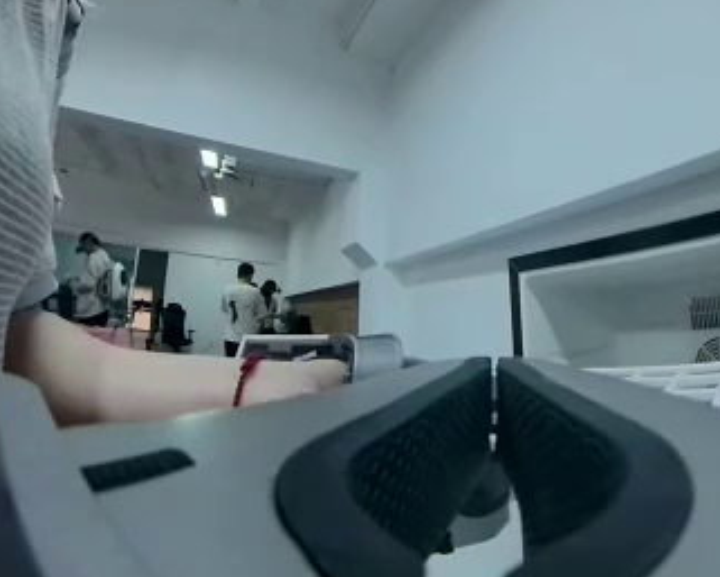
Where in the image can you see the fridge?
(709, 268)

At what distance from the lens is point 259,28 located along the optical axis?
2.269m

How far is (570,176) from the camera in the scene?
2.949 ft

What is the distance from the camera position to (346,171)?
99.13 inches

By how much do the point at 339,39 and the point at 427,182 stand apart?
1.701 meters

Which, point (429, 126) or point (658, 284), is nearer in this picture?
point (658, 284)

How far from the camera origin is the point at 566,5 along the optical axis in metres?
0.829

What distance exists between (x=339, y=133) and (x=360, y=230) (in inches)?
30.27

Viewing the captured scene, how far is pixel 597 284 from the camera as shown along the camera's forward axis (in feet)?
1.290

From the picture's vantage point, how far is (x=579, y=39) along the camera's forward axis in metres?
0.795

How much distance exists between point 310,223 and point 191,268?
2.439 m

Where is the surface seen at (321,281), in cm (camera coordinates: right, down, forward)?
(-43.4, -7.2, 409.8)

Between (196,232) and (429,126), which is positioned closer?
(429,126)

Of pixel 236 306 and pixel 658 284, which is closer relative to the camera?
pixel 658 284

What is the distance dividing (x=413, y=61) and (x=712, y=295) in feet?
8.171

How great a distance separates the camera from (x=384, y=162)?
245.6 cm

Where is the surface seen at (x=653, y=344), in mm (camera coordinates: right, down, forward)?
(432, 117, 404)

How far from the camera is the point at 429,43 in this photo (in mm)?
1921
